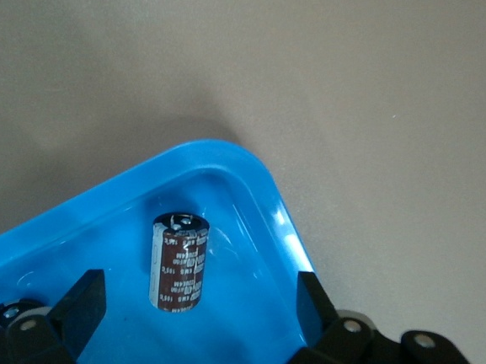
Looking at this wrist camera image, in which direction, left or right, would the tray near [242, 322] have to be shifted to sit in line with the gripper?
Left.

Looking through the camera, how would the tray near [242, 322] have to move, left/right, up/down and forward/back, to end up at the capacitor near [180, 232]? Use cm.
Left: 3.4 centimetres, up: 6.9 centimetres and back: 5.0 centimetres.

